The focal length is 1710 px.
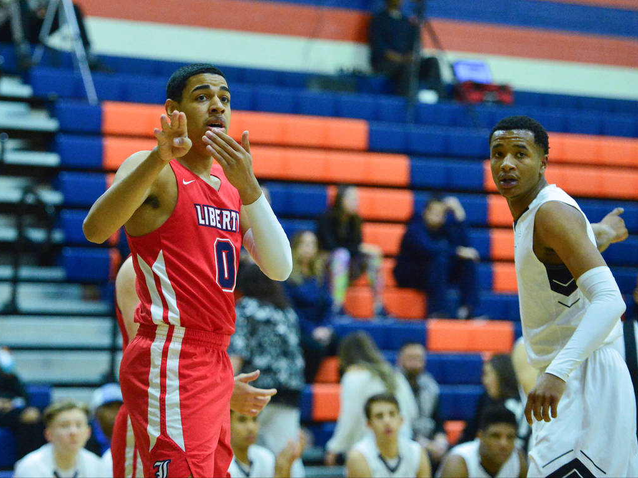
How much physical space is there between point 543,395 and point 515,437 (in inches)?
156

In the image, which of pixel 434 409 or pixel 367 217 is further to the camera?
pixel 367 217

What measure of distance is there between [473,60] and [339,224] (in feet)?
28.4

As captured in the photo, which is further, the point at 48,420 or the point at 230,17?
the point at 230,17

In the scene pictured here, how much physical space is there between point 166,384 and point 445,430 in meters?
8.22

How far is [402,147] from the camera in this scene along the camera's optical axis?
19657mm

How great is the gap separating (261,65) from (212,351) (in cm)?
1724

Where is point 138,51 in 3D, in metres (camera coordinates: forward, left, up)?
(21.42, 2.26, 2.35)

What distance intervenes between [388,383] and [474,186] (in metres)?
7.69

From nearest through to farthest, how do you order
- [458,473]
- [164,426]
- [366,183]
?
[164,426] → [458,473] → [366,183]

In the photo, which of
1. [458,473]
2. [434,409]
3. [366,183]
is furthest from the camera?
[366,183]

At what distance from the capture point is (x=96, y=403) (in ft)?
37.3

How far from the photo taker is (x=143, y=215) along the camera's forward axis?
17.8 feet

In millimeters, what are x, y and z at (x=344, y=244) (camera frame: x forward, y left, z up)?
(15633, -231, -48)

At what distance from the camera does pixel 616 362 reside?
631 centimetres

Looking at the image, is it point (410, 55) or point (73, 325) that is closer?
point (73, 325)

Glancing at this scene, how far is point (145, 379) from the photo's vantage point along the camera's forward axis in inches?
211

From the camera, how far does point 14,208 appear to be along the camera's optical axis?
16.3 meters

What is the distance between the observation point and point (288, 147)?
62.8 ft

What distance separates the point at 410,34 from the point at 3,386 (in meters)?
10.4

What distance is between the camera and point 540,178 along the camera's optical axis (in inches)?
253

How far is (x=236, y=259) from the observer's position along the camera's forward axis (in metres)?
5.81

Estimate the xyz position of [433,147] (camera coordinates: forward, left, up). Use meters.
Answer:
(19.83, -1.33, 1.07)
